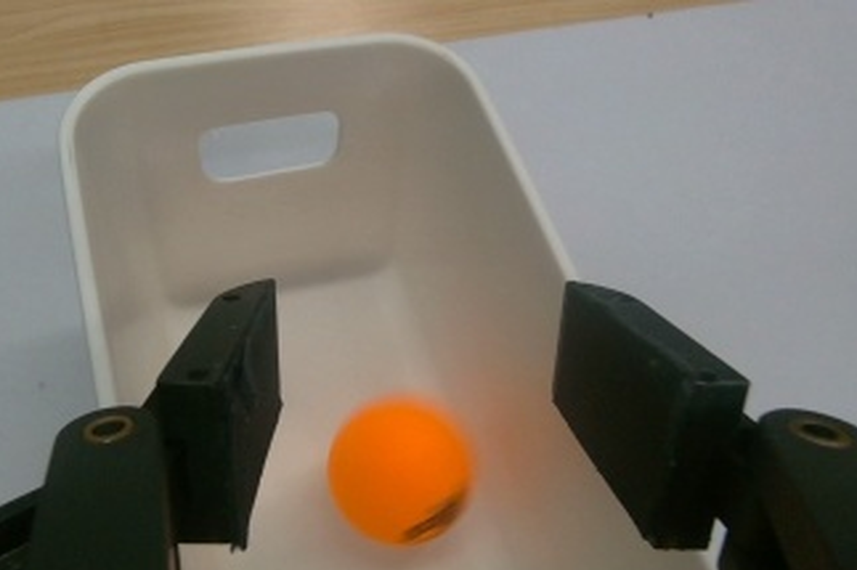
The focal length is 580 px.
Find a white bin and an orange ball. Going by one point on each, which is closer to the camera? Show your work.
White bin: pixel (401, 237), depth: about 20.7 cm
Orange ball: pixel (401, 462), depth: about 17.0 cm
Depths: 17.0 < 20.7
Closer to the camera: orange ball
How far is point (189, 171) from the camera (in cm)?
16.3
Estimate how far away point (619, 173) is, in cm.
26.7
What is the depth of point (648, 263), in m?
0.25
